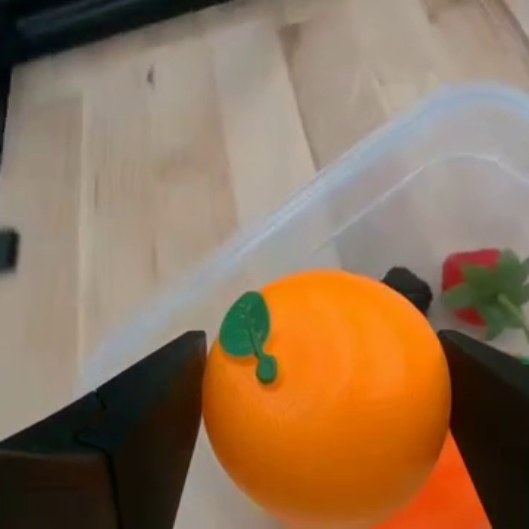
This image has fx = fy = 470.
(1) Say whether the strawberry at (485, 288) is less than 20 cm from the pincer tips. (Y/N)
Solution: Y
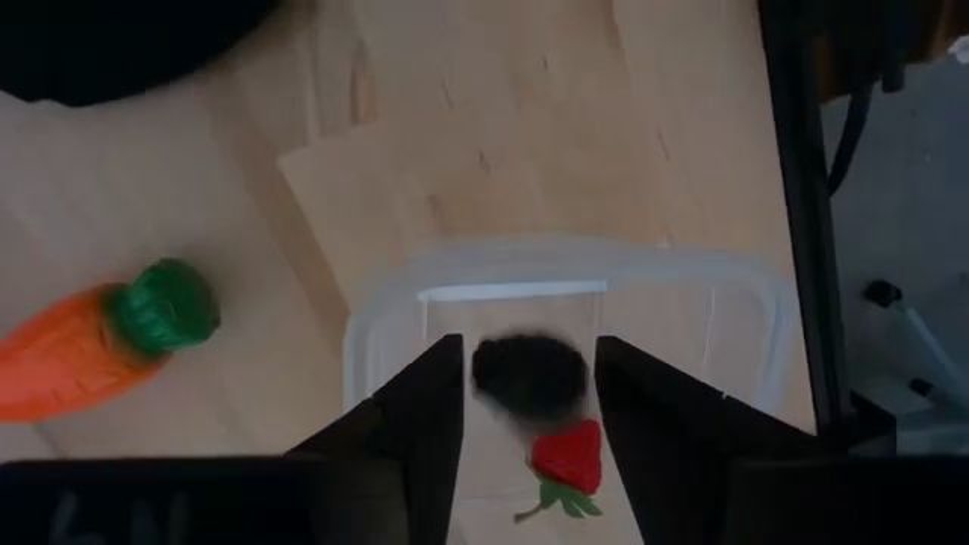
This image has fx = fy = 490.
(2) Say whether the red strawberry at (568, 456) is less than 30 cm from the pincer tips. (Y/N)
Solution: Y
